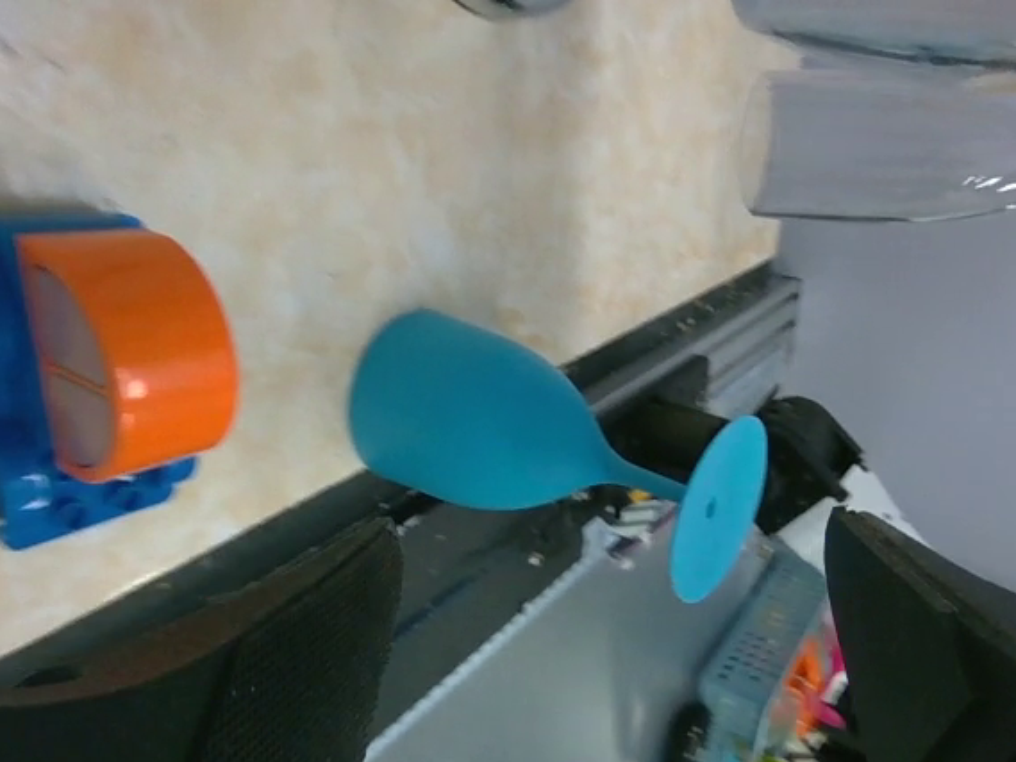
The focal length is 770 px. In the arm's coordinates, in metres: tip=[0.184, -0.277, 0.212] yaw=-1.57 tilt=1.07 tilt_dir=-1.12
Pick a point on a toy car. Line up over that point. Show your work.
Toy car: pixel (61, 307)
Going straight down, the gripper lands at: (233, 391)
Offset right in the picture ≈ -0.024 m
Offset up in the picture ≈ 0.026 m
Picture right, in the arm's axes = (cos(yaw), sin(yaw)) = (cos(-1.57), sin(-1.57)) = (0.001, -1.000)
Picture up, in the arm's axes = (-sin(yaw), cos(yaw)) = (1.000, 0.001)
Move = offset right · picture right + offset up · picture up = -0.024 · (0.001, -1.000) + 0.026 · (1.000, 0.001) = (0.026, 0.024) m
Goal = tip + move = (0.184, -0.277) + (0.026, 0.024) = (0.210, -0.253) m
Distance to move = √(0.026² + 0.024²) = 0.035 m
Lined up to begin with (within 0.02 m)? 0.035 ≥ 0.02, so no
